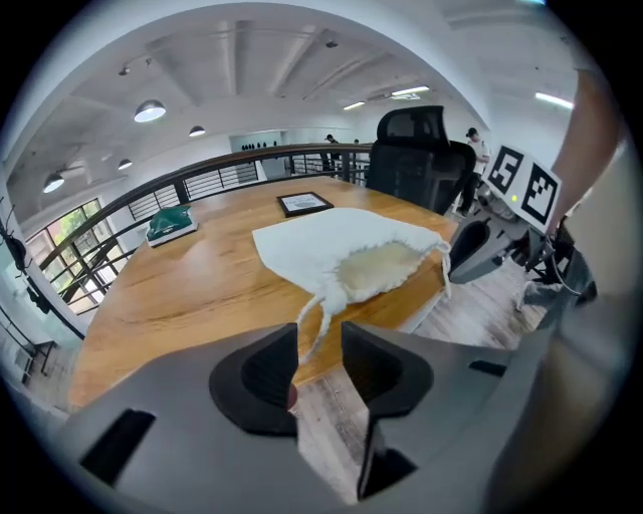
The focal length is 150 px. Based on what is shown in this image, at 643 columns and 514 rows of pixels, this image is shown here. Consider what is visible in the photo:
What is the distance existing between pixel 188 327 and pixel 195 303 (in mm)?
43

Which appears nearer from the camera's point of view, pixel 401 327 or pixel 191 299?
pixel 401 327

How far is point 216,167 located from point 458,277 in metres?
1.227

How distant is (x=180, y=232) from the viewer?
0.363 metres

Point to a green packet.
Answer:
(173, 224)

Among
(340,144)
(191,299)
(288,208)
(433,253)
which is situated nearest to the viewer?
(191,299)

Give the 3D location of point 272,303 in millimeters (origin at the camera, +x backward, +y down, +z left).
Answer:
(-195, 70, 64)

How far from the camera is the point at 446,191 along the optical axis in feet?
1.384

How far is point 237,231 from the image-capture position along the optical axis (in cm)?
37.4

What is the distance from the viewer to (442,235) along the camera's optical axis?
1.060ft

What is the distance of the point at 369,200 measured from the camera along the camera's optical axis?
1.782 feet

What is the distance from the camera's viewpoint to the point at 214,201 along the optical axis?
0.682 m

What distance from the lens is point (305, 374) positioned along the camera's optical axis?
0.413ft

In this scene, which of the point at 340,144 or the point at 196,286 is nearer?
the point at 196,286

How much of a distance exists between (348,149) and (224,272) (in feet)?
4.248

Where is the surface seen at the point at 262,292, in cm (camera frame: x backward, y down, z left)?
(-21.1, 6.0, 8.4)

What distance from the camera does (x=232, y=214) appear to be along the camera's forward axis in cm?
48.4

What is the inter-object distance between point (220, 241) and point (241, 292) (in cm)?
20.1
